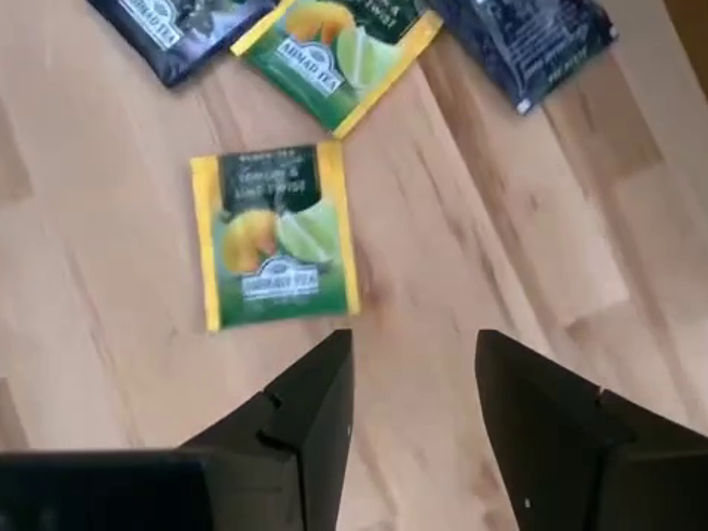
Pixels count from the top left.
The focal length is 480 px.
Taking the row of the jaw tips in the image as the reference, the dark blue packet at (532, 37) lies above it.
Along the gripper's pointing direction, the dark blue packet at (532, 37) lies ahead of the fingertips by 14.8 cm.
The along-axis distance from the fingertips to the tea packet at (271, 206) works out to 10.9 cm.
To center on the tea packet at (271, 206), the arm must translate left.
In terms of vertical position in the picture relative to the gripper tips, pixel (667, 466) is further down.
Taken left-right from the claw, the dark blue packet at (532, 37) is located 6.1 cm to the right.
